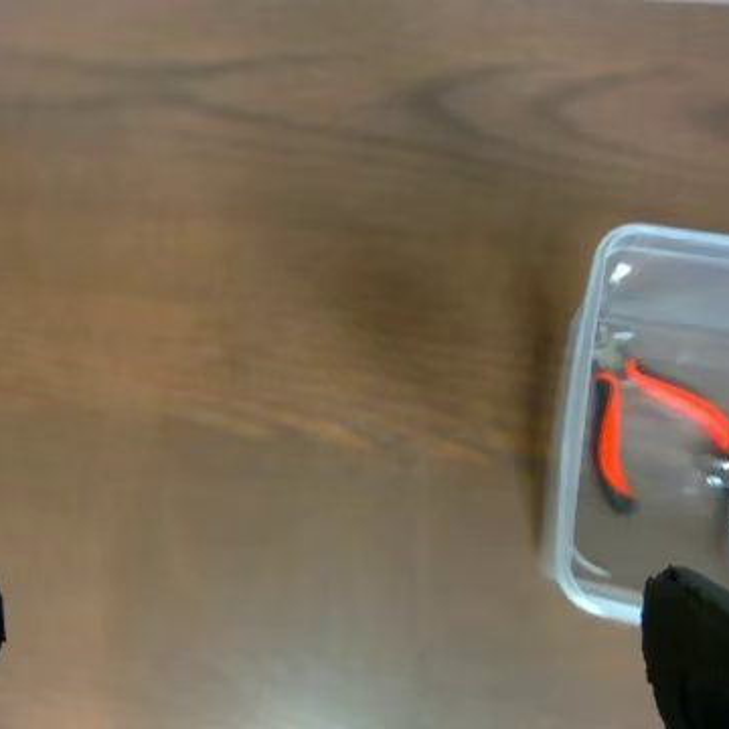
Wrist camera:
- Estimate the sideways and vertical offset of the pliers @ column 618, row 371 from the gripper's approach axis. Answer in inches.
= 6.9 right / 4.1 down
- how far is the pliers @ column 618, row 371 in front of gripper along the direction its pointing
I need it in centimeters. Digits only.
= 28.2
